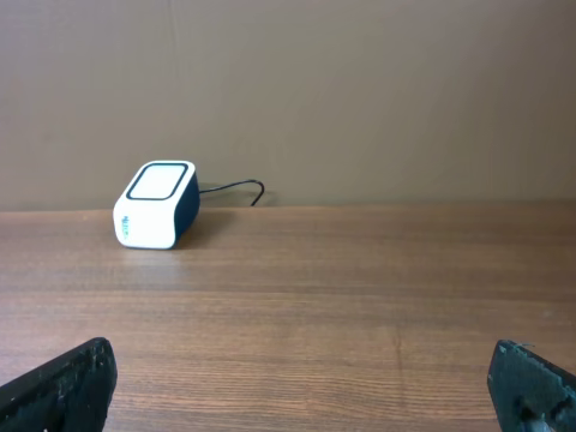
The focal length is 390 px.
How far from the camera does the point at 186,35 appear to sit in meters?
0.564

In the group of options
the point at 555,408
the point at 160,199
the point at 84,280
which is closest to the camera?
the point at 555,408

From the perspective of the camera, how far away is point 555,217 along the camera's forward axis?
54.4 cm

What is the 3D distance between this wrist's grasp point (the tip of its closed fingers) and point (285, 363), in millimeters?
261

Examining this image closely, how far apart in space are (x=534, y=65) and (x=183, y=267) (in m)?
0.554

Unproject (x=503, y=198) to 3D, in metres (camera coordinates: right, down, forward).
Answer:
(0.352, -0.028, 0.620)

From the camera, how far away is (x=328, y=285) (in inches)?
17.21

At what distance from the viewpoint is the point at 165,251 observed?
1.744ft

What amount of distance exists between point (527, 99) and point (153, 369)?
595mm

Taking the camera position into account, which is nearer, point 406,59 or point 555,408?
point 555,408

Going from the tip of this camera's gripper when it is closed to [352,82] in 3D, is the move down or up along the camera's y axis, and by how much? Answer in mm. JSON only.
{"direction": "up", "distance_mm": 231}

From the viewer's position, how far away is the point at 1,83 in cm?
61.9

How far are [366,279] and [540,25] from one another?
42.1 centimetres

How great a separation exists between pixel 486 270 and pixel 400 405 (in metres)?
0.222

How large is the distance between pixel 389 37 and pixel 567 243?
36.1 cm

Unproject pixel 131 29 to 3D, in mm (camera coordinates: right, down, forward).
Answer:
(-227, -271, 568)

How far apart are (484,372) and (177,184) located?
0.430 m

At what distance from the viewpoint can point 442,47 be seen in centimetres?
53.5

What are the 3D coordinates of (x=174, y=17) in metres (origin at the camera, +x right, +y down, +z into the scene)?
(-0.161, -0.283, 0.556)

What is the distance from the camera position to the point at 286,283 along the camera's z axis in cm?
44.5

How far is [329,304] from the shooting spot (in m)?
0.406

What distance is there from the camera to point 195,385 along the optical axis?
32.4 cm

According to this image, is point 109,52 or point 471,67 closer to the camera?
point 471,67

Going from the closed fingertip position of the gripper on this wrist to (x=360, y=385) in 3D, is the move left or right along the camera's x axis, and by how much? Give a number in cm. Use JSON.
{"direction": "right", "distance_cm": 5.5}

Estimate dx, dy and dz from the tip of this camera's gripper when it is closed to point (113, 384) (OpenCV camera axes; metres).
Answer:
(-0.047, 0.007, 0.003)

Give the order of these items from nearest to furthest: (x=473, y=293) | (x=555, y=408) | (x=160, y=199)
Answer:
(x=555, y=408)
(x=473, y=293)
(x=160, y=199)

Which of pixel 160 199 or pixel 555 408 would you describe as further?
pixel 160 199
